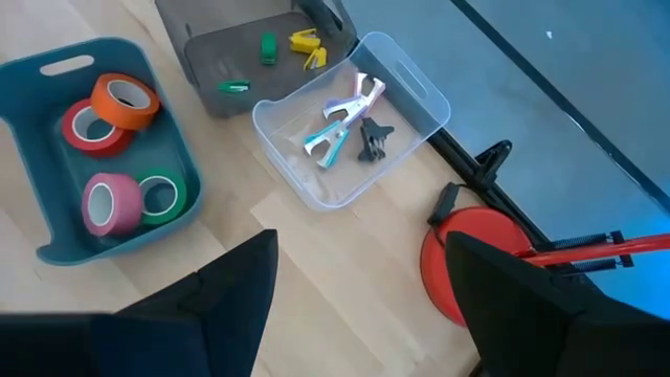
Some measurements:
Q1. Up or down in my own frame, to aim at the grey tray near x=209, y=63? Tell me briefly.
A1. Up.

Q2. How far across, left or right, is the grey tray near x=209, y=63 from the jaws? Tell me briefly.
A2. It's 0.171 meters to the left.

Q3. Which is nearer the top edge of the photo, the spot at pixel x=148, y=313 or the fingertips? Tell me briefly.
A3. The fingertips are closer to the top edge than the spot at pixel x=148, y=313.

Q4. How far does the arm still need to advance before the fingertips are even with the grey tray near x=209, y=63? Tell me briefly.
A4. Roughly 0.369 meters ahead of the tips.

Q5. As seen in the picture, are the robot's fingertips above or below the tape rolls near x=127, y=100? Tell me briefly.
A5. The robot's fingertips appear below the tape rolls near x=127, y=100 in the picture.

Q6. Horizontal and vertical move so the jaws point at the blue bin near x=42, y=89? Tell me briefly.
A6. Jog 0.306 meters to the left and 0.029 meters up.

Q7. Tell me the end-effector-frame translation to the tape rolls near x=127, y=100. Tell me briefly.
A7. Roughly 0.239 meters to the left, 0.015 meters up and 0.286 meters forward.

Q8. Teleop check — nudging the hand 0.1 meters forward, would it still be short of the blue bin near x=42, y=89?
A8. yes

